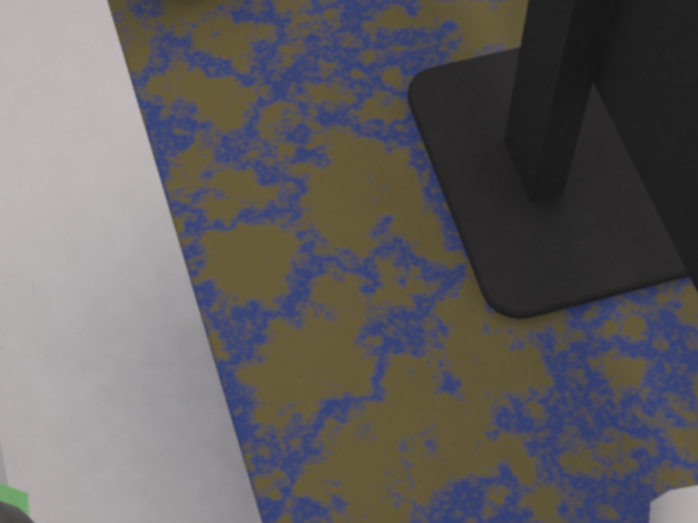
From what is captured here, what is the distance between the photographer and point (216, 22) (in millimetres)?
927

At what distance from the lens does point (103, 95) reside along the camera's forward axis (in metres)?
1.761

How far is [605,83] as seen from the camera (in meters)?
0.705

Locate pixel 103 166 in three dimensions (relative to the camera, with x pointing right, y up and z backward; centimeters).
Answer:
(-35.4, 13.7, -169.7)

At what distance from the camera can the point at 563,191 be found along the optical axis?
2.711 ft

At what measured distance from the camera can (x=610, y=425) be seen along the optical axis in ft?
2.473

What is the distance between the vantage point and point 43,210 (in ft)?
5.448

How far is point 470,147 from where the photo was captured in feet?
2.794

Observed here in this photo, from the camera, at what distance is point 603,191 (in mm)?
831

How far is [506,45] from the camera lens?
912mm

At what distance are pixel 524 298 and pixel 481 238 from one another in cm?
5.3

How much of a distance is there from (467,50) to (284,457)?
1.172 feet

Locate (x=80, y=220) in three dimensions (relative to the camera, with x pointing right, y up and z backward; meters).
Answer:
(-0.377, 0.057, -1.651)

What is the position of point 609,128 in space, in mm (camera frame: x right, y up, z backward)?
(191, 98, -859)

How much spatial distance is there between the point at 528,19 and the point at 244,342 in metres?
0.280
